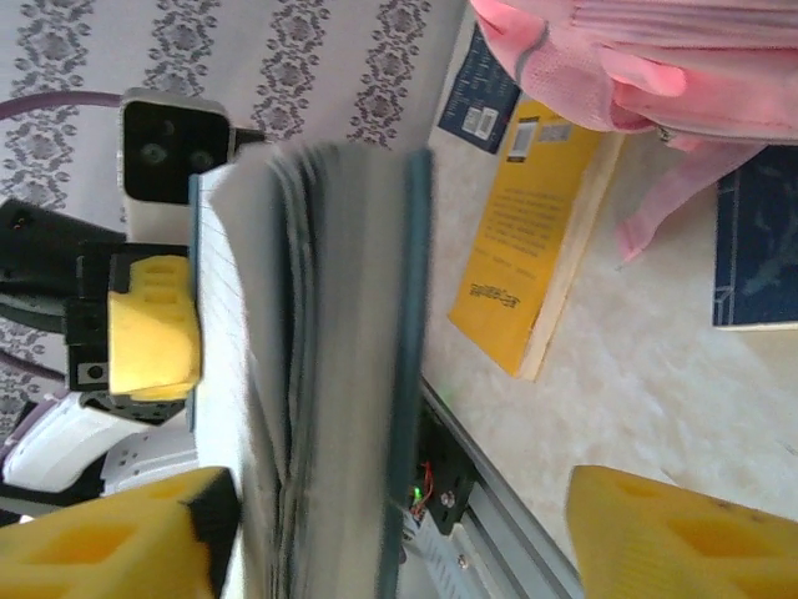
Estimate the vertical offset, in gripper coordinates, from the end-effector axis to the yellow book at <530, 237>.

0.044 m down

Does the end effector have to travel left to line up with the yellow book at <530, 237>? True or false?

false

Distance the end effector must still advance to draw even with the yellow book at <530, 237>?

0.291 m

